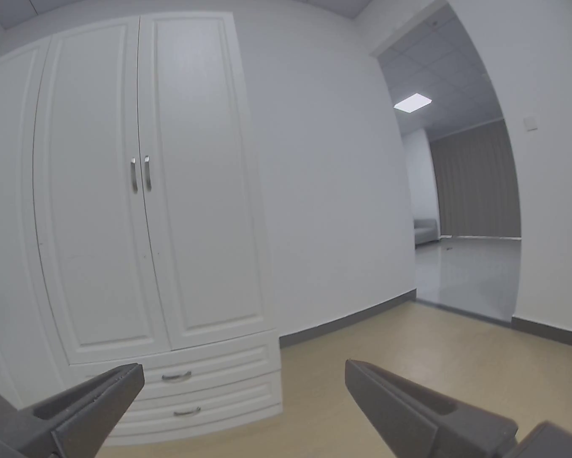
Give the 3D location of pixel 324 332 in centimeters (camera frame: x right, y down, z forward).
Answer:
(30.8, 75.8, 154.2)

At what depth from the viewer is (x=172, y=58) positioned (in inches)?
25.20

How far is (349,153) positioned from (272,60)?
0.89 m

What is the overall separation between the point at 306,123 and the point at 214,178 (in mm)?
1068

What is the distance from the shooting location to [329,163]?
1.58 m

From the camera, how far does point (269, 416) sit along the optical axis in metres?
0.76

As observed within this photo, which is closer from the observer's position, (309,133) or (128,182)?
(128,182)

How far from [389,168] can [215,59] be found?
5.488 feet

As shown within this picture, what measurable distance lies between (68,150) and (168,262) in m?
0.52

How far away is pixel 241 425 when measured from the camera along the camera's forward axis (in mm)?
704

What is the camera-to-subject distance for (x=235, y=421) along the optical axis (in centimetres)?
69.1

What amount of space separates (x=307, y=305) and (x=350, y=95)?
1719 millimetres

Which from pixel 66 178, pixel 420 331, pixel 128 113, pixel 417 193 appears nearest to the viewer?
pixel 66 178

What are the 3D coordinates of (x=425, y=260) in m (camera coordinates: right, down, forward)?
(2.451, 0.483, 3.580)

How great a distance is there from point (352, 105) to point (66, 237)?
2060mm

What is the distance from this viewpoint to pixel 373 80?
1.90m

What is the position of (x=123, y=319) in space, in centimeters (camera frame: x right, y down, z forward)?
(-52.0, 28.8, 54.4)

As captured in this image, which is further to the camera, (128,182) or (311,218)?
(311,218)

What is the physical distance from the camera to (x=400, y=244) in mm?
1928

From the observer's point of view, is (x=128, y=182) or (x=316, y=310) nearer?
(x=128, y=182)

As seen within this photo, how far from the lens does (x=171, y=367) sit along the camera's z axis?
1.947 ft

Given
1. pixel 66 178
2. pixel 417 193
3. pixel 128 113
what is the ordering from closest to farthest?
pixel 66 178 < pixel 128 113 < pixel 417 193

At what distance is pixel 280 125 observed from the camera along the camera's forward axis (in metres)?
1.42
